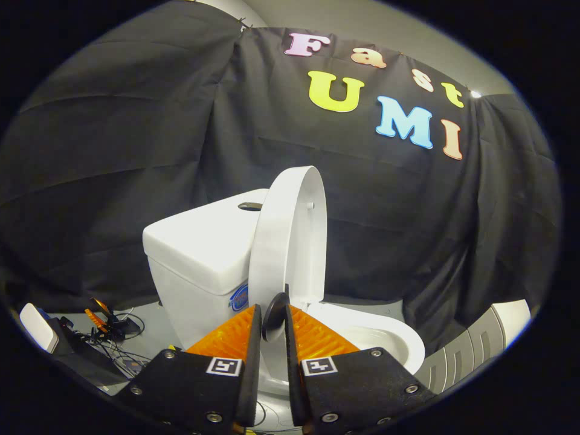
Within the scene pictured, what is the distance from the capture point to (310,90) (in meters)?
0.909

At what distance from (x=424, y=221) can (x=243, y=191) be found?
1043mm

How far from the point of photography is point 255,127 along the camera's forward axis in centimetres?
94.1

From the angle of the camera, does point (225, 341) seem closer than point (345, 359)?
No

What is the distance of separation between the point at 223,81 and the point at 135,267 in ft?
4.130

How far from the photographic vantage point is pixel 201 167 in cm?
98.1

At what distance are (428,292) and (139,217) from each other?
1.649m

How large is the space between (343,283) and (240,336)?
44.13 inches

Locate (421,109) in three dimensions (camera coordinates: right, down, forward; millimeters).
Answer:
(833, -783, 839)

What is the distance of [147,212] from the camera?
0.745 meters

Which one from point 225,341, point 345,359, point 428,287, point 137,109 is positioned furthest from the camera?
point 428,287

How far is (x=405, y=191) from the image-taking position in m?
0.952

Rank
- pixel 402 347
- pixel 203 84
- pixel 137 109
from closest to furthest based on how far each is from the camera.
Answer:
pixel 402 347
pixel 137 109
pixel 203 84

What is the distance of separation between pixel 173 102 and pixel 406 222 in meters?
1.407

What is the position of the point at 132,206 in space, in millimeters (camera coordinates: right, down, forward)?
(-688, -66, 666)

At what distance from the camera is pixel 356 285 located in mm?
1087

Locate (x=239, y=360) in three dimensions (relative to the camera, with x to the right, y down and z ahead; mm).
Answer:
(-21, 74, 64)

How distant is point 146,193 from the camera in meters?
0.719

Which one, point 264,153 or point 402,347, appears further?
point 264,153

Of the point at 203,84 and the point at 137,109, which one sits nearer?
the point at 137,109

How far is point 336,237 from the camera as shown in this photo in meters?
1.044

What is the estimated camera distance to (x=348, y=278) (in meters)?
1.084

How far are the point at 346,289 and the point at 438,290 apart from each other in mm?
605
